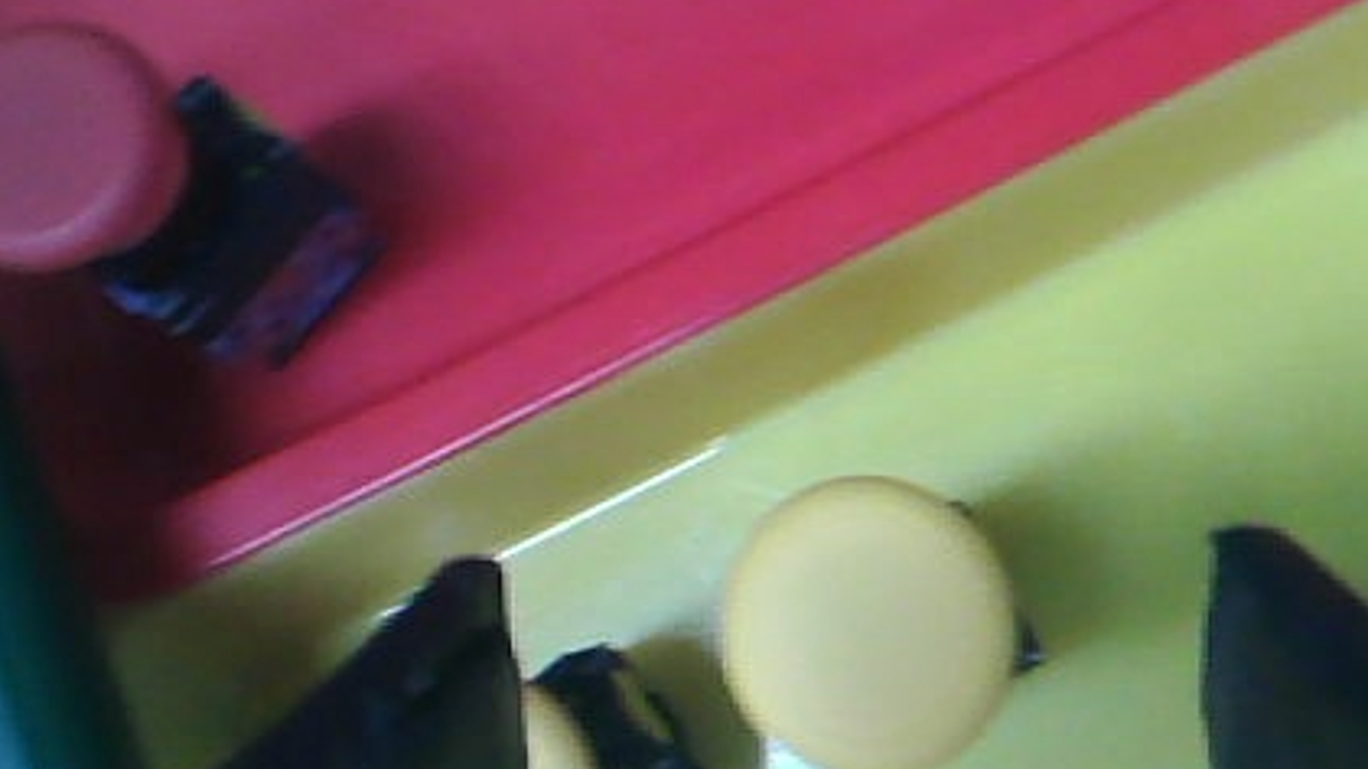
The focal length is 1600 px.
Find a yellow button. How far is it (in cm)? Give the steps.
Location: (868, 623)
Endpoints: (724, 628), (1014, 628)
Apparent size = 1014 − 724 = 290 px
True size ≈ 3.7 cm
Distance = focal length × true size ÷ apparent size = 1600 × 3.7 ÷ 290 = 20.4 cm
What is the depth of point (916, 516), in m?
0.208
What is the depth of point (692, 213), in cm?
30.0
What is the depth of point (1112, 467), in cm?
28.1
